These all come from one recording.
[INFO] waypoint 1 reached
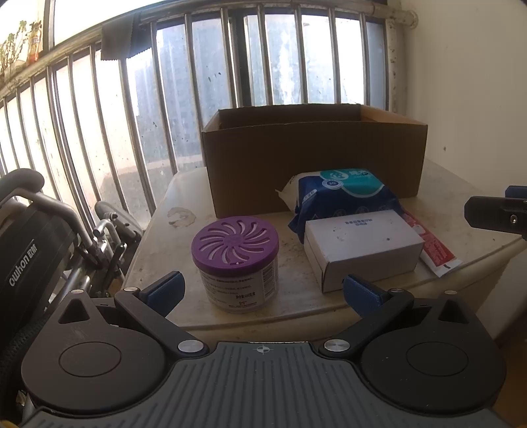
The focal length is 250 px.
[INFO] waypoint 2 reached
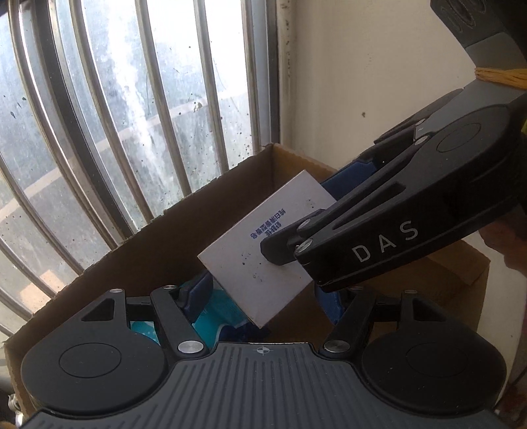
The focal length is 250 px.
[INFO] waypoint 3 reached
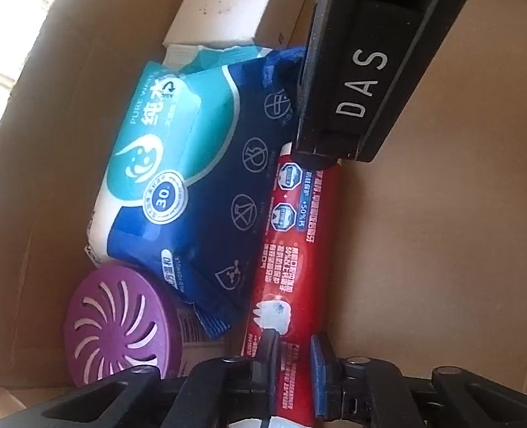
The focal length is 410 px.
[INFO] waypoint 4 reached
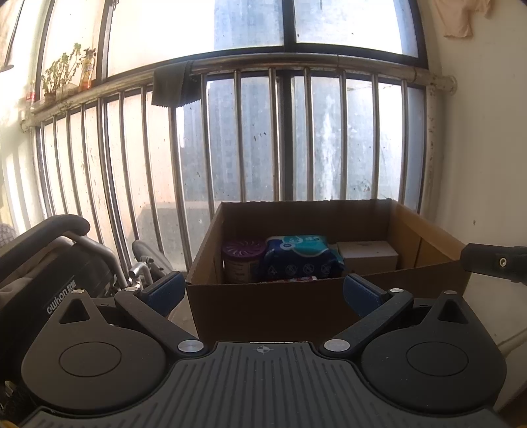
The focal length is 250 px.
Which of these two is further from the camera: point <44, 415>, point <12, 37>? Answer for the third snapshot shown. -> Point <12, 37>
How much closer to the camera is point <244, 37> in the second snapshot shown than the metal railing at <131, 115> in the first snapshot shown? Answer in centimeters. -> 18.4 centimetres
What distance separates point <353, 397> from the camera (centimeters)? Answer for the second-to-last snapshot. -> 9.7 centimetres
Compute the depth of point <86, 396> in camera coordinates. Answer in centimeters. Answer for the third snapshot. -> 7.9 centimetres
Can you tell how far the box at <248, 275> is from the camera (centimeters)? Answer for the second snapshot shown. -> 13.9 centimetres
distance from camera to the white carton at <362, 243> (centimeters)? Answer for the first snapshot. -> 18.6 centimetres
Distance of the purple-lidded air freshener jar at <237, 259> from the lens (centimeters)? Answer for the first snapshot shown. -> 15.6 centimetres
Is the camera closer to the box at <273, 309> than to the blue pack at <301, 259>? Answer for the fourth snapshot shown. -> Yes
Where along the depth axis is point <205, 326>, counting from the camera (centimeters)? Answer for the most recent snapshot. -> 20.0 centimetres
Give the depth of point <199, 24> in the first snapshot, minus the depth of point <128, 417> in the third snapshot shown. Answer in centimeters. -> 51.5 centimetres
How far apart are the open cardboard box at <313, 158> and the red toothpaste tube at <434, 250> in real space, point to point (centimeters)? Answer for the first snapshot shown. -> 16.0 centimetres
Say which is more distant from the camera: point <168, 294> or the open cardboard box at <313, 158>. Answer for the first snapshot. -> The open cardboard box at <313, 158>
